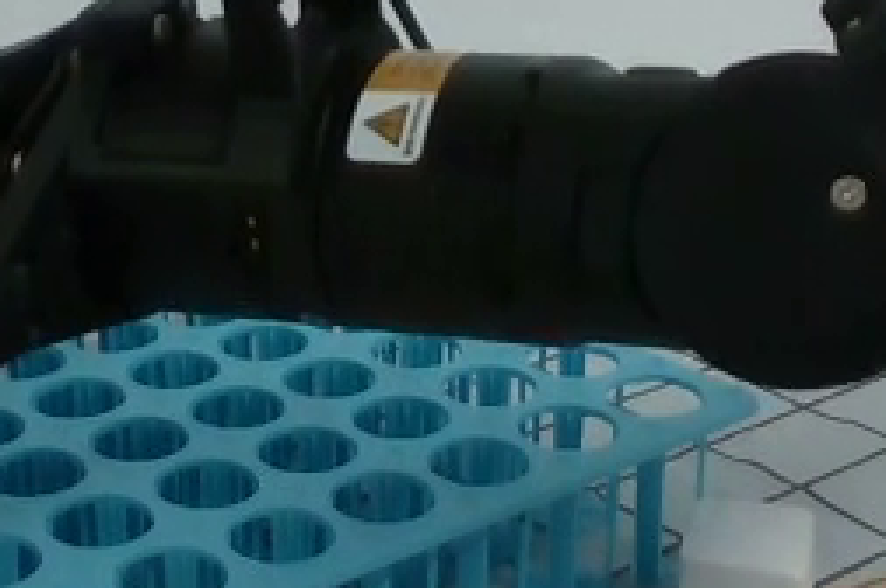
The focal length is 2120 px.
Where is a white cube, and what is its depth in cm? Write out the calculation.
Location: (751, 568)
Edge pixels: (679, 572), (815, 581)
Apparent size = √((815 − 679)² + (581 − 572)²) = 136 px
Real size ≈ 3.6 cm
Distance = focal length × real size / apparent size = 2120 × 3.6 / 136 = 56.1 cm
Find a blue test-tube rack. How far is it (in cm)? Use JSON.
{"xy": [218, 523], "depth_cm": 53.8}
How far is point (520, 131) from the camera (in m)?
0.417
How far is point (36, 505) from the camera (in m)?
0.546
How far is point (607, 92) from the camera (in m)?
0.416
